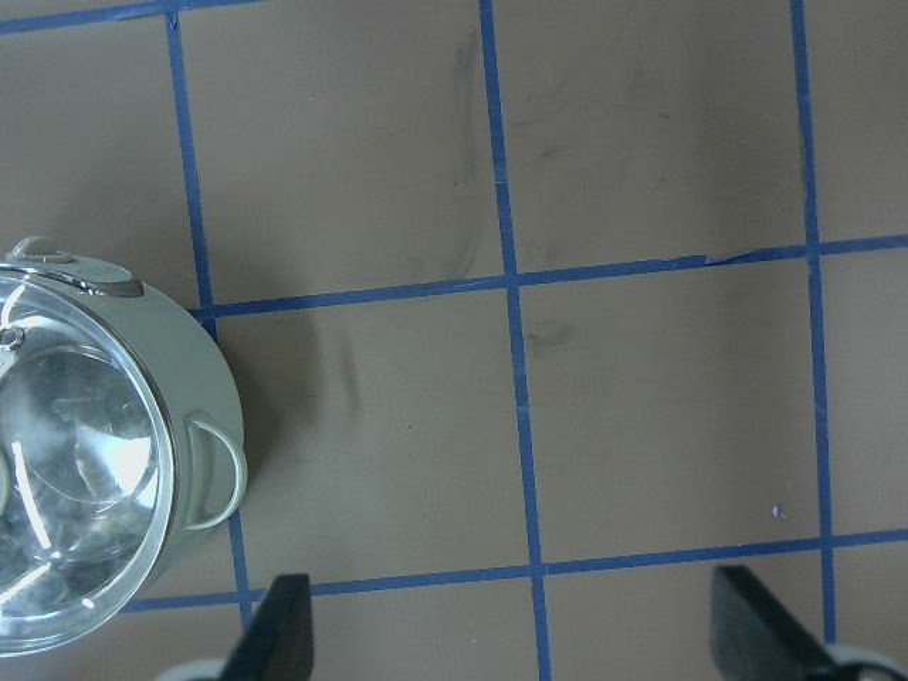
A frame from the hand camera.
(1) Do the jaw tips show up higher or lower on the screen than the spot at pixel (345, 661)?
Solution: higher
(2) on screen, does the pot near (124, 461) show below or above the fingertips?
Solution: above
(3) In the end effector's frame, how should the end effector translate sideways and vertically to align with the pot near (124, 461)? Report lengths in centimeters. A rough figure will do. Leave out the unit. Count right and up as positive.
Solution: (-26, -6)
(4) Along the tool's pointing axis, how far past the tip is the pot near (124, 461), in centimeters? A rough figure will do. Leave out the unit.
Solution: 32
